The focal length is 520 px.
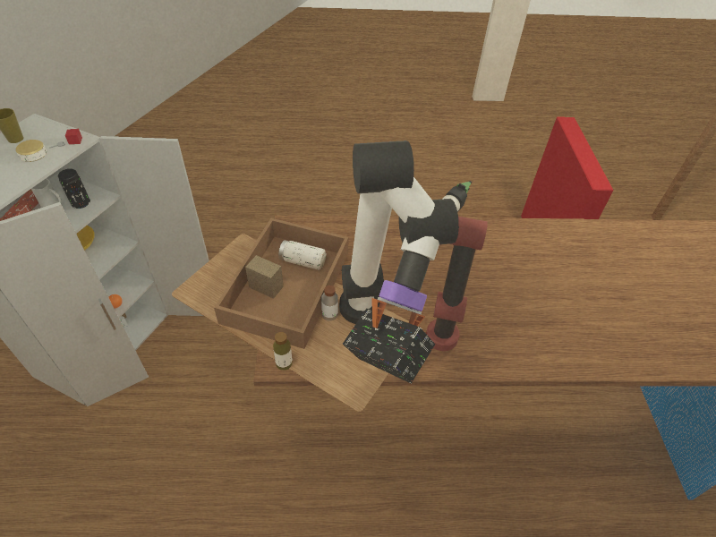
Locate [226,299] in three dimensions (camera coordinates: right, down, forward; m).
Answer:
(-0.367, 0.086, 1.463)

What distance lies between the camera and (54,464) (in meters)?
2.109

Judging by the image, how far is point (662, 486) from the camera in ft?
7.024

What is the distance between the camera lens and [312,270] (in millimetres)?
1616

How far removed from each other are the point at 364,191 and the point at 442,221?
171 mm

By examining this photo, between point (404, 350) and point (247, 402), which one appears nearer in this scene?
point (404, 350)

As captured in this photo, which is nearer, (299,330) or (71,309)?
(299,330)

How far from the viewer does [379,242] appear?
3.940 feet

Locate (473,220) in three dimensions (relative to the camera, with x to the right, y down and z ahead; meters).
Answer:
(0.267, -0.111, 1.215)

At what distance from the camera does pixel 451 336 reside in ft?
4.710

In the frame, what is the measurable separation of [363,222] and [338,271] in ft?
1.604

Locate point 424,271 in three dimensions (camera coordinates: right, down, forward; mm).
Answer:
(136, 6, 1068)

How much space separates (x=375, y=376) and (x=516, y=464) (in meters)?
1.141

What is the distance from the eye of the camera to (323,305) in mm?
1454

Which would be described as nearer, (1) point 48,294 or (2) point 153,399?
(1) point 48,294

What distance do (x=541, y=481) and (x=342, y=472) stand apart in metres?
0.812

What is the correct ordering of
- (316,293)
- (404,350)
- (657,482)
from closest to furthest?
(404,350) → (316,293) → (657,482)

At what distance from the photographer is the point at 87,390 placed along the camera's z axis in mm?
2212

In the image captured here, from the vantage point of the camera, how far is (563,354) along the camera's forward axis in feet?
4.757

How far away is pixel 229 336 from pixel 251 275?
1.136 meters

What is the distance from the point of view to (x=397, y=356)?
0.994 meters

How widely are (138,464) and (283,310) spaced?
1.134 meters

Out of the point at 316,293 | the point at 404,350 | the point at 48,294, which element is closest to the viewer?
the point at 404,350
